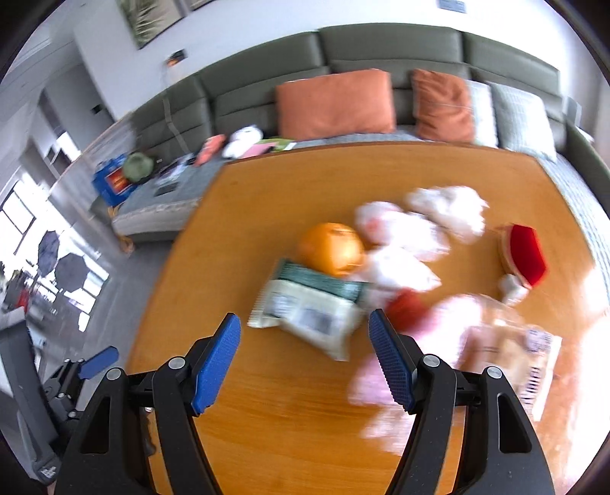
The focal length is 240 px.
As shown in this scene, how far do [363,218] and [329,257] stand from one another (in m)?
0.075

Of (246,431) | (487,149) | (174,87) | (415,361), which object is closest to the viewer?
(415,361)

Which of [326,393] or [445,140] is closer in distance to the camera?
[326,393]

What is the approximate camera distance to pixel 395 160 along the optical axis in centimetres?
37.3

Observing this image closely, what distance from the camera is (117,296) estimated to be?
4.596 feet

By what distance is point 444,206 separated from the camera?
0.789 feet

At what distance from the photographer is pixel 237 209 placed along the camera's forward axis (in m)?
0.398

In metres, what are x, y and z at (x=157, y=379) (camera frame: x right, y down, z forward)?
(-0.050, 0.042, 0.060)

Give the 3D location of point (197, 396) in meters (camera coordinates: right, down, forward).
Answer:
(-0.036, 0.047, 0.062)

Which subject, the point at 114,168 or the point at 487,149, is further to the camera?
the point at 114,168

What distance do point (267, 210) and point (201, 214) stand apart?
0.150 metres

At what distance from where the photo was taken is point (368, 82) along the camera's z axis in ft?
2.644

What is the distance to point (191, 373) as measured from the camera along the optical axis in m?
0.070

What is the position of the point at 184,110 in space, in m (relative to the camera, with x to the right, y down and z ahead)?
(-0.792, -0.970, 1.173)

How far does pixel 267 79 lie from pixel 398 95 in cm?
70.8

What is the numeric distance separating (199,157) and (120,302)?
123.1cm

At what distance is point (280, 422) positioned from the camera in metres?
0.190

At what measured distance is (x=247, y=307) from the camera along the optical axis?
27.8 centimetres

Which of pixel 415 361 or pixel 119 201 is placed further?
pixel 119 201

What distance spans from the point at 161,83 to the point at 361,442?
2.124m

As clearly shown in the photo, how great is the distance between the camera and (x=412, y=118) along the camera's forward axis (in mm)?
883

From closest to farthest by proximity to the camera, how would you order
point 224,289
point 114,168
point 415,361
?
point 415,361 < point 224,289 < point 114,168

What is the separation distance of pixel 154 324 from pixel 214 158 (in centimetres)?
112.6
